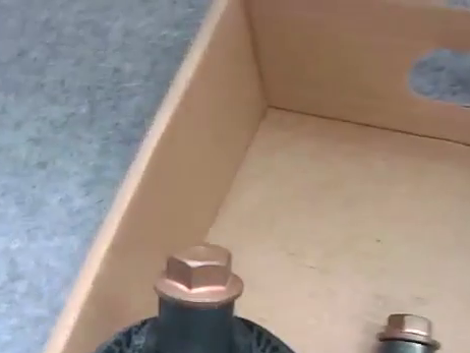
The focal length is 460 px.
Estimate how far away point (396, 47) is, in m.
0.175
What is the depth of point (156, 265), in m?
0.176
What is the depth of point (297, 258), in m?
0.199
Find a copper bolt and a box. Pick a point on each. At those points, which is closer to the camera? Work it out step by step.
Copper bolt: at (197, 279), depth ≈ 10.6 cm
Box: at (362, 198), depth ≈ 20.5 cm
Comparison: 10.6 < 20.5
Closer: copper bolt
